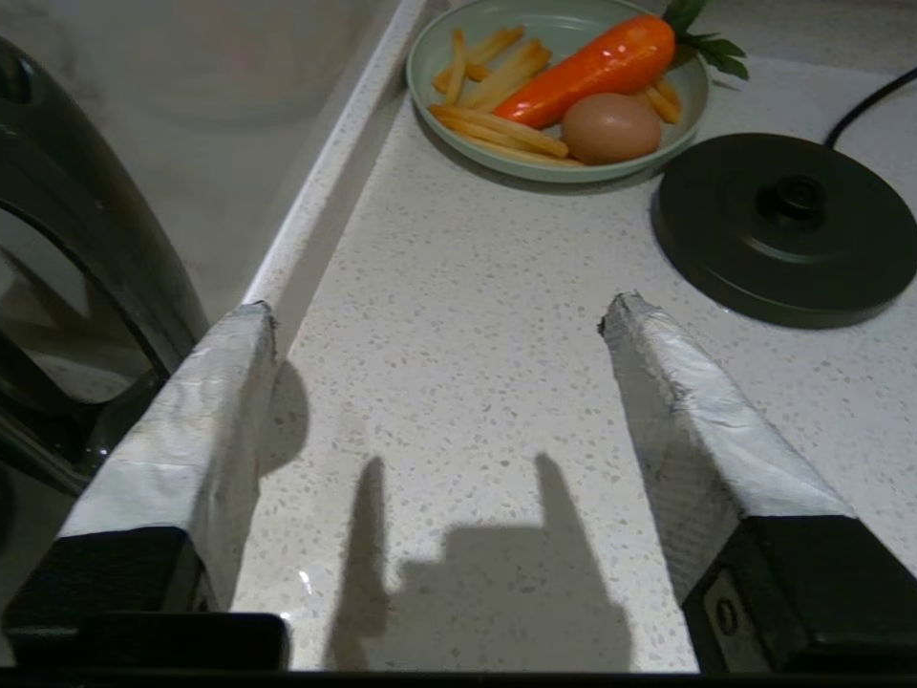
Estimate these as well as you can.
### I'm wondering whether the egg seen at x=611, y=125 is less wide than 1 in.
no

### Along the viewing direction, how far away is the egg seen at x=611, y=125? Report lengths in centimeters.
roughly 36.6 cm

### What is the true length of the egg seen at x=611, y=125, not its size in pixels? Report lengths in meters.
roughly 0.057 m

